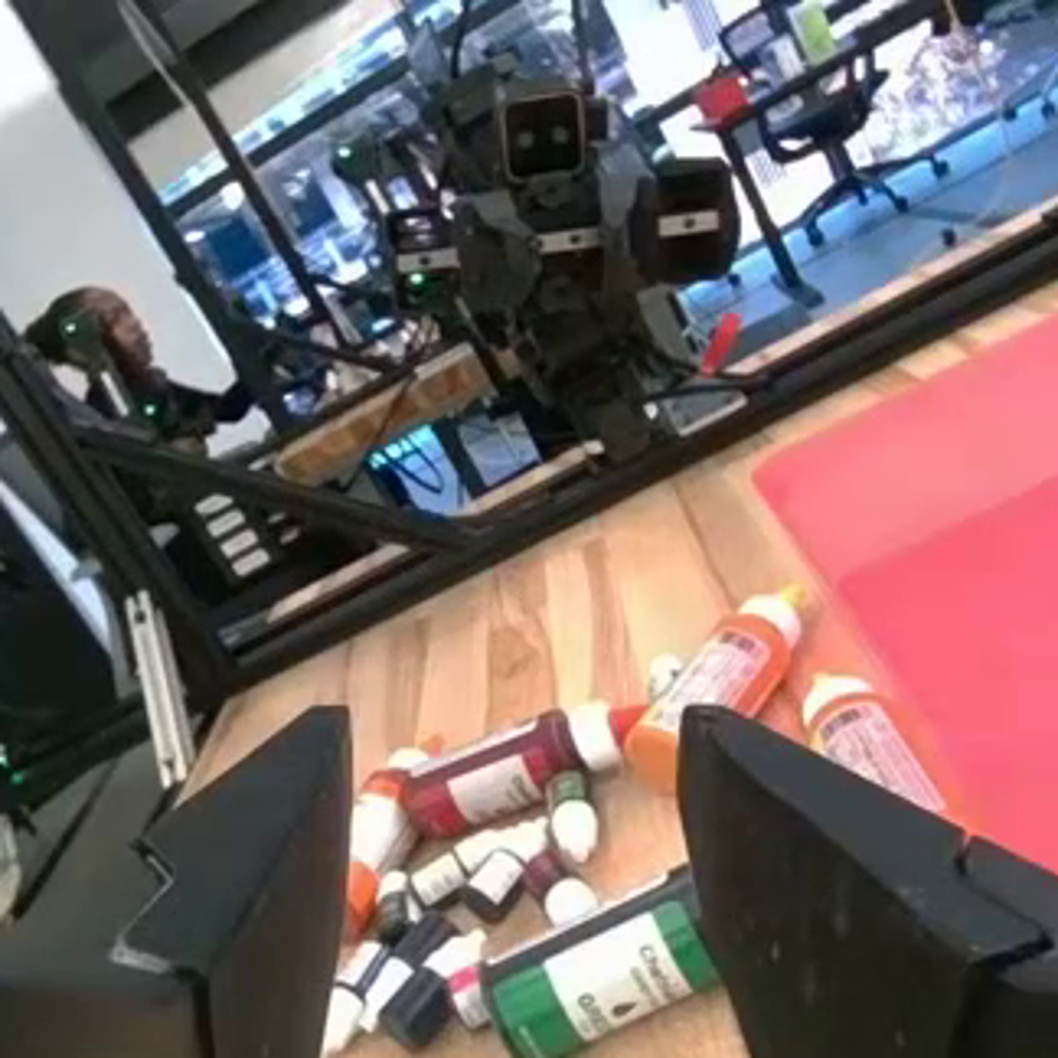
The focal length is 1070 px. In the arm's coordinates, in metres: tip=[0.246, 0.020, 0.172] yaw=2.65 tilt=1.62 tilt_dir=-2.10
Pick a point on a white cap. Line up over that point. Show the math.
White cap: pixel (589, 723)
Where the gripper would land: below the image
Offset right in the image: about -0.027 m
Offset up in the image: about 0.310 m
Image right, in the arm's axes = (cos(yaw), sin(yaw)) = (cos(2.65), sin(2.65)) = (-0.882, 0.472)
Image up, in the arm's axes = (-sin(yaw), cos(yaw)) = (-0.472, -0.882)
Move = offset right * image right + offset up * image up = -0.027 * (-0.882, 0.472) + 0.310 * (-0.472, -0.882) = (-0.123, -0.286) m
Goal = tip + move = (0.246, 0.020) + (-0.123, -0.286) = (0.123, -0.266) m
Length of the move = sqrt((-0.123)^2 + (-0.286)^2) = 0.311 m
Lined up to begin with (within 0.02 m)? 0.311 >= 0.02, so no
